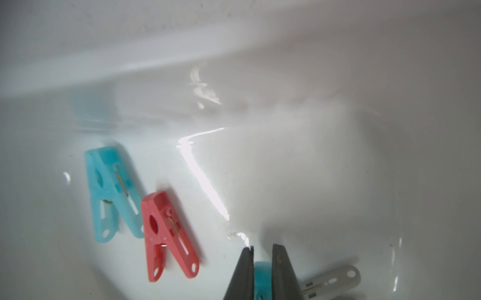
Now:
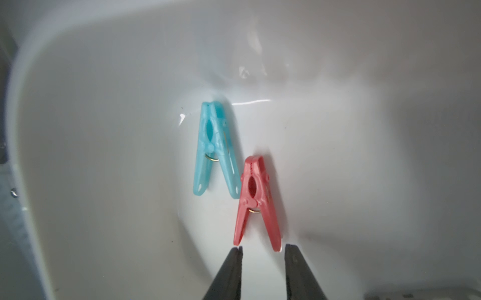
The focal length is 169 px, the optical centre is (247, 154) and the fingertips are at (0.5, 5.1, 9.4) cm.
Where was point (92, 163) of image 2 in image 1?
out of view
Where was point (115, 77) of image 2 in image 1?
out of view
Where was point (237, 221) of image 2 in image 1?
[147, 259]
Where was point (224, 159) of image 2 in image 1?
[122, 202]
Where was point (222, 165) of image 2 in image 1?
[120, 208]
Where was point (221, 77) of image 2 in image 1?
[106, 126]
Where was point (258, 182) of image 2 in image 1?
[159, 218]
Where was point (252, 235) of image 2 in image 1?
[173, 266]
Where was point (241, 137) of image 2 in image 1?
[141, 175]
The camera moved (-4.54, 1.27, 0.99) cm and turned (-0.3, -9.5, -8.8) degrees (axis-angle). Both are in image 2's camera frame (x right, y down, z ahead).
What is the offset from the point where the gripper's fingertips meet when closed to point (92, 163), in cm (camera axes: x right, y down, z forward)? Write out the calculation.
In image 1: out of view, so can't triangulate
Depth by eye: about 8.1 cm
Right of the camera = (x - centre x) * depth / focal length = (92 - 247) * 8.1 / 169 = -7.4 cm
Down from the camera = (y - centre y) * depth / focal length = (163 - 154) * 8.1 / 169 = 0.4 cm
From the fingertips = (right, down, depth) - fingertips = (-7.4, 0.4, 8.1) - (0.5, 5.1, 9.4) = (-7.9, -4.7, -1.3) cm
Would the fingertips close on that exact spot? no
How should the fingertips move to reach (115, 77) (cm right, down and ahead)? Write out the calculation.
In image 1: out of view, so can't triangulate
Depth by eye: about 7.5 cm
Right of the camera: about -5.9 cm
Down from the camera: about -3.2 cm
From the fingertips = (right, down, depth) - fingertips = (-5.9, -3.2, 7.5) - (0.5, 5.1, 9.4) = (-6.4, -8.3, -1.9) cm
Would the fingertips close on that exact spot? no
